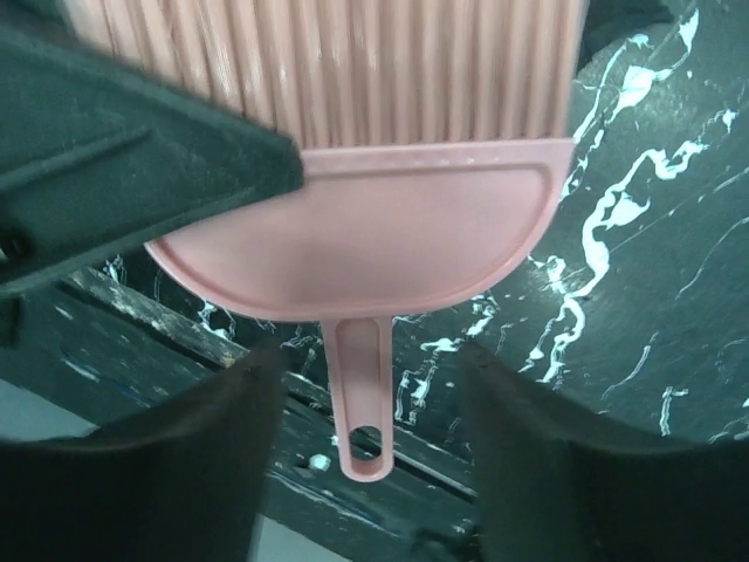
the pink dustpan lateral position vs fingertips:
Right: 0.7 cm.
